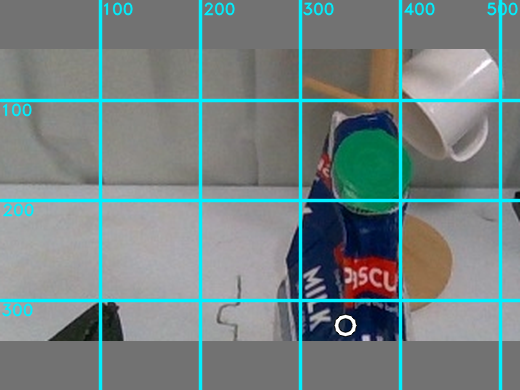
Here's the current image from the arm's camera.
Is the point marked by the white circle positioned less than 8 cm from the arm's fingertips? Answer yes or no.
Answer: No.
